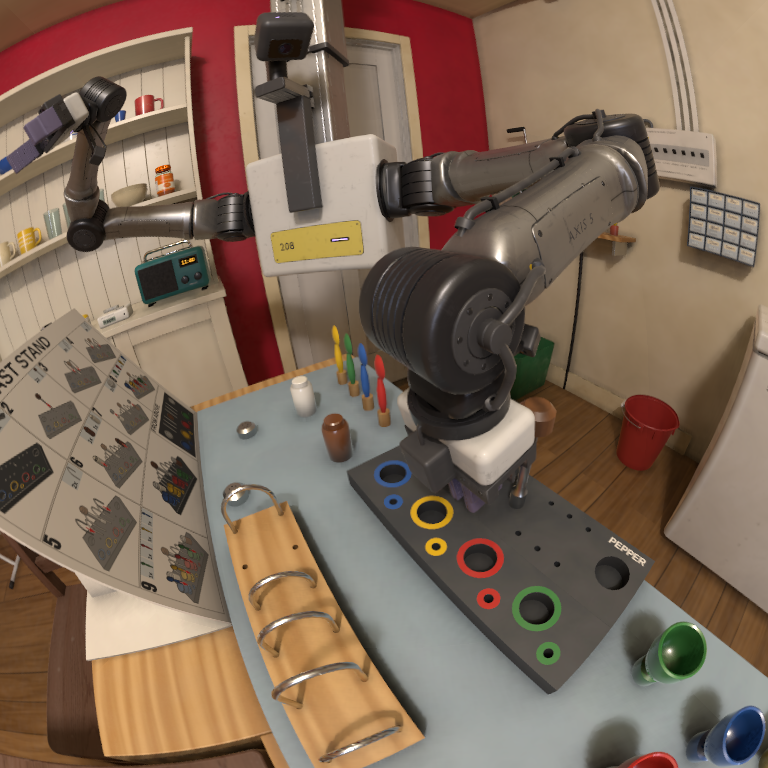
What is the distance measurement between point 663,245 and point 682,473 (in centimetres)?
105.3

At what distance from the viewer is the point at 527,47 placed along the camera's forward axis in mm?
1053

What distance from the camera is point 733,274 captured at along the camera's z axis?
2.559ft

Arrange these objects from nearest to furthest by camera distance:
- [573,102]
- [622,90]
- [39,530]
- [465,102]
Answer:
[39,530], [622,90], [573,102], [465,102]

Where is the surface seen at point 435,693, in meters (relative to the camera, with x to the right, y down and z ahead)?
(0.038, 0.228, 0.172)

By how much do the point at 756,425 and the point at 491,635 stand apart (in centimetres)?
100.1

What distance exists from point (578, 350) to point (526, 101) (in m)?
1.464

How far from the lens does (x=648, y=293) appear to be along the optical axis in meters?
1.197

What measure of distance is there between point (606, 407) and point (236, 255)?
203.1 cm

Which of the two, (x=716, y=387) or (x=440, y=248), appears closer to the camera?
(x=716, y=387)

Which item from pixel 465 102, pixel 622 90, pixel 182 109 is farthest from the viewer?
pixel 465 102

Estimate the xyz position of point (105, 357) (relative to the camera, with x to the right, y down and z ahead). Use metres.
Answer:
(-0.419, -0.040, 0.384)

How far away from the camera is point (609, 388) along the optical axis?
5.131 ft

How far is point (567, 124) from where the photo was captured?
0.269 m

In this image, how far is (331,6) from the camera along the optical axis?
1.287 feet

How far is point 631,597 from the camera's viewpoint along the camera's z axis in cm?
18.4

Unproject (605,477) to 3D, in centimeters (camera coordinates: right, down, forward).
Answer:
(96.9, 40.9, 121.5)

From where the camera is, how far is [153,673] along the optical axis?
0.175 meters

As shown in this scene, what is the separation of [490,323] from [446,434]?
7.8 centimetres

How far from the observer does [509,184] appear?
0.392m

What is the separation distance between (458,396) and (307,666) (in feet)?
0.721

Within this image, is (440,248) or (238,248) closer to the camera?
(238,248)
